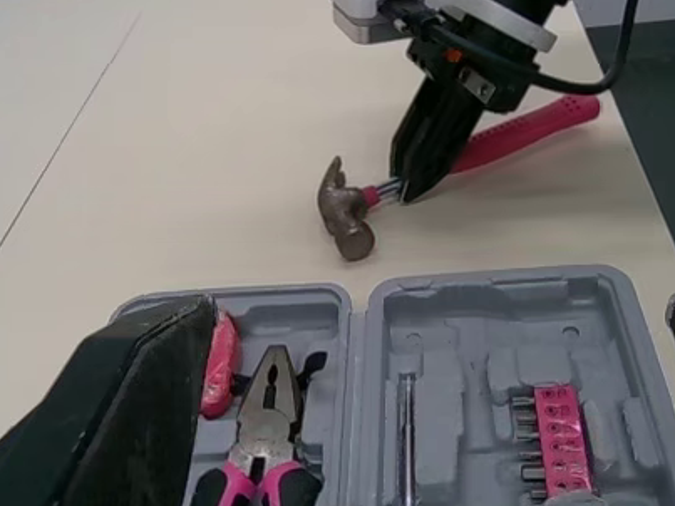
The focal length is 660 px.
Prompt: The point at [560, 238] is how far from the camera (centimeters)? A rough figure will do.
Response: around 33 cm

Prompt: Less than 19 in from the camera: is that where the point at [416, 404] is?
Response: yes

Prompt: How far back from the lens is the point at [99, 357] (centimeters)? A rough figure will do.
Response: around 7 cm

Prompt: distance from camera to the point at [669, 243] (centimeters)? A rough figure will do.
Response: around 31 cm

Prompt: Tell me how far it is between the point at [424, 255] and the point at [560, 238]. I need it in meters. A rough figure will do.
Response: around 0.07 m

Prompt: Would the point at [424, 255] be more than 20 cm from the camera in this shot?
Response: yes

